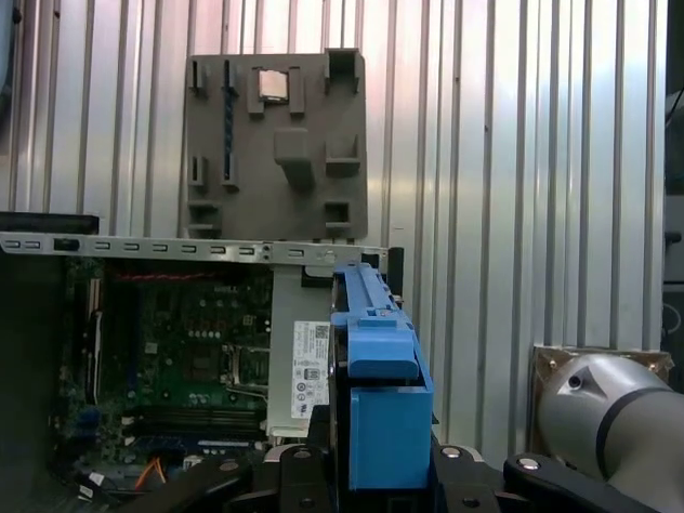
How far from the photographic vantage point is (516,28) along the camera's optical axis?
521 mm

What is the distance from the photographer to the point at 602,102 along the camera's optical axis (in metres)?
0.522

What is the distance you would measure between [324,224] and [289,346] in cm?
19.3

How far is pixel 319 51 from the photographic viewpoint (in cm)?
51.4

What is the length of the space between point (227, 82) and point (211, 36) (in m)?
0.079

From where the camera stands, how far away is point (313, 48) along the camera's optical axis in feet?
1.687

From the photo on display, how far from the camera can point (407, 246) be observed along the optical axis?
1.667 feet

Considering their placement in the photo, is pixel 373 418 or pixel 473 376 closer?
pixel 373 418

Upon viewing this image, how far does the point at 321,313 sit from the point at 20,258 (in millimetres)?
306

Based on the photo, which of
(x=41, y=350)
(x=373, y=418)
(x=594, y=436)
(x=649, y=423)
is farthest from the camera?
(x=41, y=350)

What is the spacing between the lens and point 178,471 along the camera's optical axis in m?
0.444

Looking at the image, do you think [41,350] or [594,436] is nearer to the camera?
[594,436]

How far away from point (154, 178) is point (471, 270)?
1.279 ft

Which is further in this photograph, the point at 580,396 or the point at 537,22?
the point at 537,22

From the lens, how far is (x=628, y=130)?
1.713 feet

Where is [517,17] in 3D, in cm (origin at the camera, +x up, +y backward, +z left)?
(29.1, -52.2, -21.5)

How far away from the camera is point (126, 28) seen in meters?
0.513

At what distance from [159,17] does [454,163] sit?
1.295ft

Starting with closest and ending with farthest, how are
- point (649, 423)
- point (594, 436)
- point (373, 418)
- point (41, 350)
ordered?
point (373, 418), point (649, 423), point (594, 436), point (41, 350)

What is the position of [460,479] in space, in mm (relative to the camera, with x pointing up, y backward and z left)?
(-53, -101, -28)

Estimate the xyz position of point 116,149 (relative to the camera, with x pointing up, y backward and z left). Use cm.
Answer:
(12.6, -50.3, 26.6)

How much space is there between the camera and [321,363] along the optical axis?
0.341 metres

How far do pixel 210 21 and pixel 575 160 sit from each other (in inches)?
18.53
